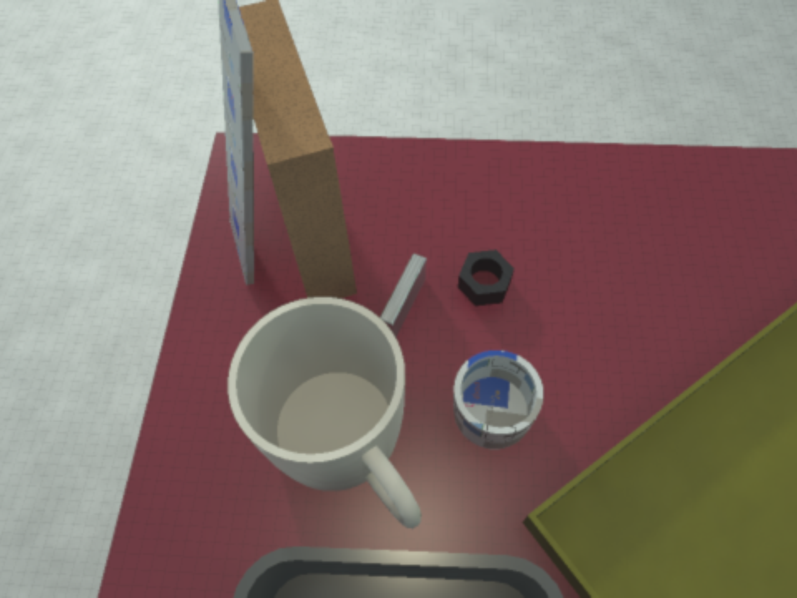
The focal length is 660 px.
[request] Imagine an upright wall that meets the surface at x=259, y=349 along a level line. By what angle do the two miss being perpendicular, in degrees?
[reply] 89
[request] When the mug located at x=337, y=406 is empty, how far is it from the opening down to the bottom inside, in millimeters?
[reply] 82
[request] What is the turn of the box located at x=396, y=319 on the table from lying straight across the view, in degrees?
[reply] 66
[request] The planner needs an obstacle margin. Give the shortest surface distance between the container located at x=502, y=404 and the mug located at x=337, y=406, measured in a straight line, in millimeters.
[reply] 29
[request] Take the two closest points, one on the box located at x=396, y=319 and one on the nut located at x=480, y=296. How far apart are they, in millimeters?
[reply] 22
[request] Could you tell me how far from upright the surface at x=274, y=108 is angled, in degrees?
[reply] 90
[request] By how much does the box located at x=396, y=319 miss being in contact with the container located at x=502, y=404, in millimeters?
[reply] 51
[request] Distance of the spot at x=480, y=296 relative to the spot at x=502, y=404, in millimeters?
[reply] 71
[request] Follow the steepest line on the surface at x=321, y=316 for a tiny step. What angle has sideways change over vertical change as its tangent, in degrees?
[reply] 1
